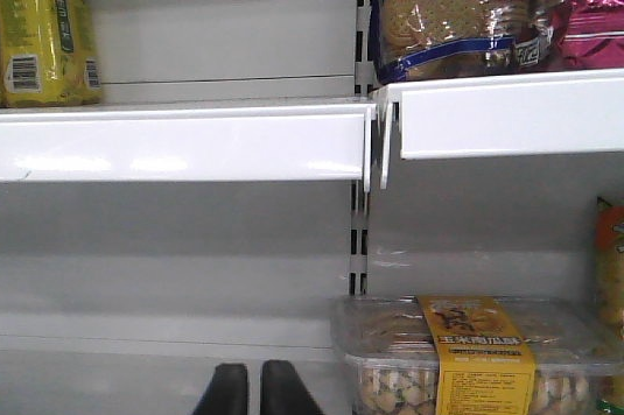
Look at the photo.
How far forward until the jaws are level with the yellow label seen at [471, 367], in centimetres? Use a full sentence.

The along-axis distance from the fingertips to the yellow label seen at [471, 367] works out to 30.3 centimetres.

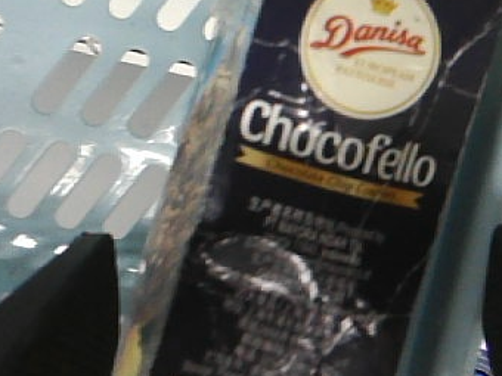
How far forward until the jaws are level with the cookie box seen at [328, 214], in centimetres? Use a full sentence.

The along-axis distance from the fingertips to the cookie box seen at [328, 214] works out to 0.5 centimetres.

